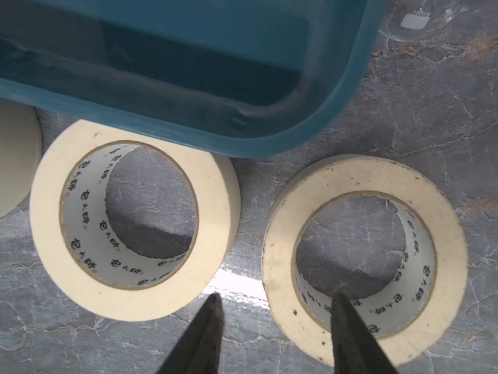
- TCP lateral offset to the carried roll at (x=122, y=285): 8.8 centimetres left.
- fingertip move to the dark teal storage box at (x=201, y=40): 5.0 centimetres left; 7.5 centimetres up; 13.0 centimetres forward.
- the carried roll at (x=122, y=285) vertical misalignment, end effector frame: 4.2 centimetres down.
